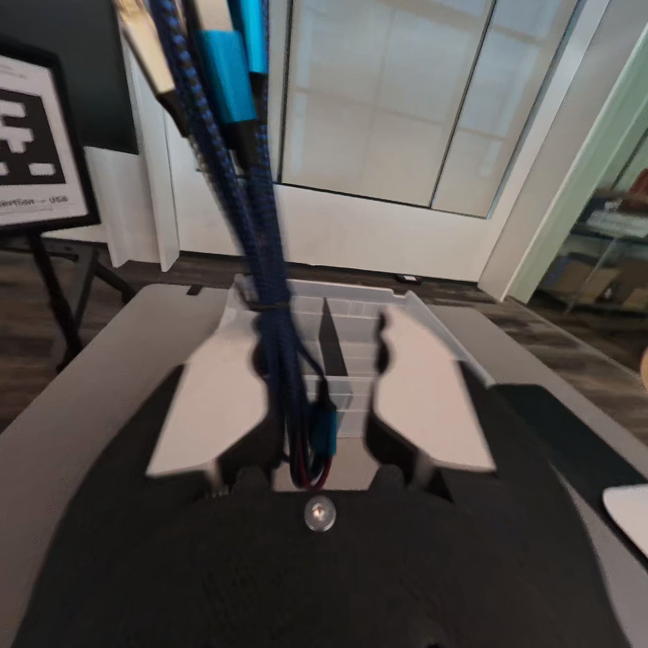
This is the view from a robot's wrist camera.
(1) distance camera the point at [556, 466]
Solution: 32.3 cm
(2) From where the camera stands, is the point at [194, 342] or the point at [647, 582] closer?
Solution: the point at [647, 582]
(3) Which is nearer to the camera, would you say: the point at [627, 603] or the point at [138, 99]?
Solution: the point at [627, 603]
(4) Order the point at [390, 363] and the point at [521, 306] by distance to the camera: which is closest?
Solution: the point at [390, 363]
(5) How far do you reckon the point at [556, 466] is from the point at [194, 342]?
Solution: 49.9 cm
